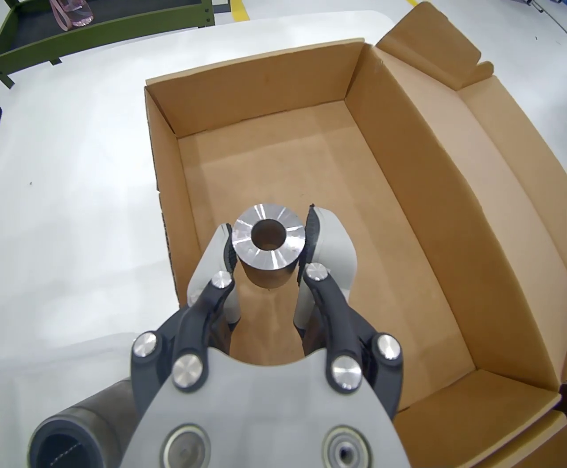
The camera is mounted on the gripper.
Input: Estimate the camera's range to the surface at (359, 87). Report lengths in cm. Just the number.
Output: 22.1
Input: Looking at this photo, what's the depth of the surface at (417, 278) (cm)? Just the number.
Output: 18.6
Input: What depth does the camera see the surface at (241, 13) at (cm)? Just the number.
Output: 123.0
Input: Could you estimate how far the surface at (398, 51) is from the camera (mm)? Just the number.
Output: 203
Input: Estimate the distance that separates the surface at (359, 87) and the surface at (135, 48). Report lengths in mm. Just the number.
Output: 309
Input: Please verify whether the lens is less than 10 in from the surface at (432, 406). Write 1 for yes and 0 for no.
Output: 1
